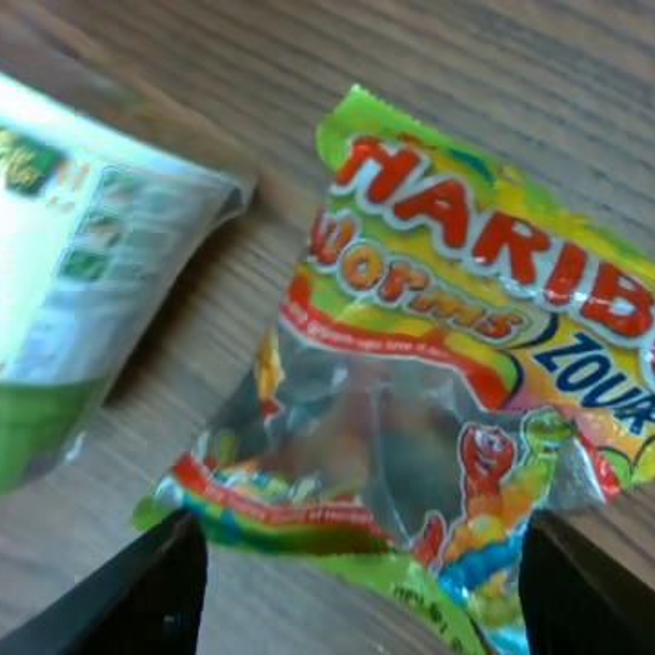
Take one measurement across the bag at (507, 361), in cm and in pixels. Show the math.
Actual span: about 12.1 cm
Endpoints: (394, 597), (577, 217)
Span in pixels = sqrt((577 - 394)^2 + (597 - 217)^2) = 422 px
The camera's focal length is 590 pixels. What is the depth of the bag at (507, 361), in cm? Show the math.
Depth = focal length * actual span / span in pixels = 590 * 12.1 / 422 = 16.9 cm
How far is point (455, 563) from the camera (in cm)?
15.8
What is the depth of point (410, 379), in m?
0.159
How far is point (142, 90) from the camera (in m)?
0.197
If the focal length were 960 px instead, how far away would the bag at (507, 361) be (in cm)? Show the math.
Depth = focal length * actual span / span in pixels = 960 * 12.1 / 422 = 27.5 cm
